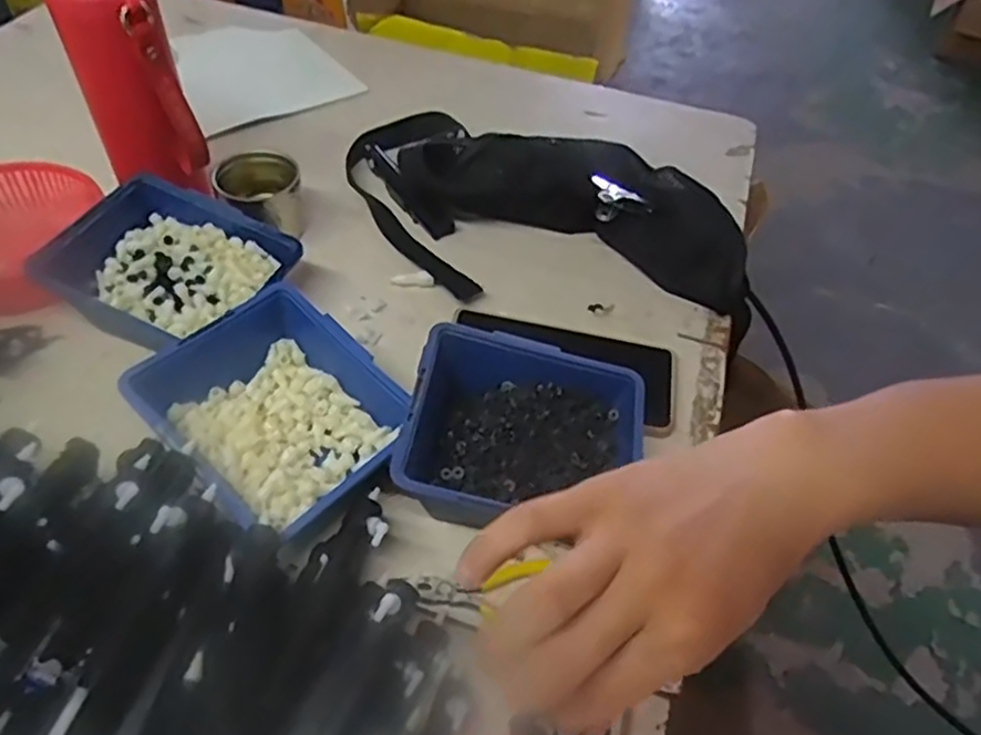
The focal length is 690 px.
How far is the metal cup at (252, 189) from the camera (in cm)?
54.7
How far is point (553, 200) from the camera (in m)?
0.54
